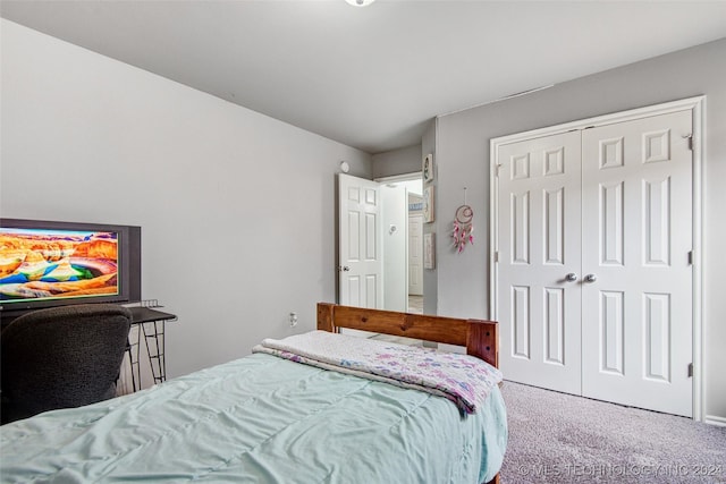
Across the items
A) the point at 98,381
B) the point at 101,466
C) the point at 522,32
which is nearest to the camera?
the point at 101,466

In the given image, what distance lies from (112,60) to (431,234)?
2.98 meters

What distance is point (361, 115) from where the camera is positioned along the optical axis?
3395mm

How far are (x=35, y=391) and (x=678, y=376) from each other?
12.0 feet

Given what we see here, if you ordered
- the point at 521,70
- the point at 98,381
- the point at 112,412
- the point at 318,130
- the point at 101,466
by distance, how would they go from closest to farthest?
the point at 101,466
the point at 112,412
the point at 98,381
the point at 521,70
the point at 318,130

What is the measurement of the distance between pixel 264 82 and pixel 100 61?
109cm

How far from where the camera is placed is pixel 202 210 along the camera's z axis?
2879 millimetres

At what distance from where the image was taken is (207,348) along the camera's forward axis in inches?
113

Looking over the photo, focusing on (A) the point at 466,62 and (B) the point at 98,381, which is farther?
(A) the point at 466,62

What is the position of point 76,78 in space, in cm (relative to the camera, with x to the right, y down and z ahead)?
(-189, -108, 221)

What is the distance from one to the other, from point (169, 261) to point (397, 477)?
246 centimetres

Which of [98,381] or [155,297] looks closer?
[98,381]

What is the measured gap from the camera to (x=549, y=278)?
109 inches

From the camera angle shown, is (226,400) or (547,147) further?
(547,147)

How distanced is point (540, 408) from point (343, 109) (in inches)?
119

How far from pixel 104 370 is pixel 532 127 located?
336cm

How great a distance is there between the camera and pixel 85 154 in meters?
2.25

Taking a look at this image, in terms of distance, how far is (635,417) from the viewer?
2.28 m

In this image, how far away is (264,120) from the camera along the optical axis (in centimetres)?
340

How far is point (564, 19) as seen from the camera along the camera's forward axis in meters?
1.98

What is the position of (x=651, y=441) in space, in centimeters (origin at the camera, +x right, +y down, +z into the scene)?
(171, 118, 199)

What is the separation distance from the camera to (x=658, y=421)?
223 cm

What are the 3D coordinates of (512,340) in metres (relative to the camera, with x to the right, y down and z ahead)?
(1.30, 0.86, 2.94)
